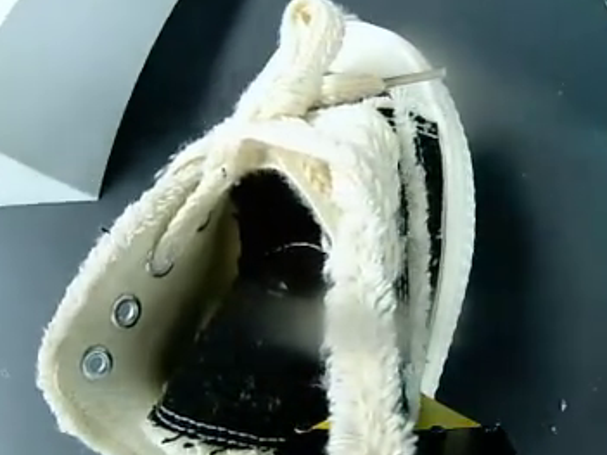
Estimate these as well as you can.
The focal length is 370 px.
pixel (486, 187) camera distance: 7.0 in
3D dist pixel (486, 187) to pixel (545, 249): 1.9 in
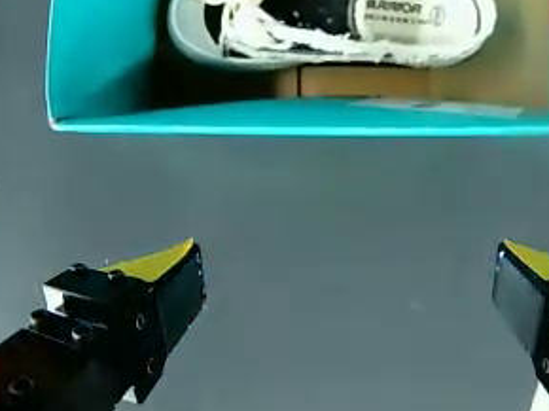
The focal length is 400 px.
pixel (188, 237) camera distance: 15.4 in
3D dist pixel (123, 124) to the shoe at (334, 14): 6.1 in
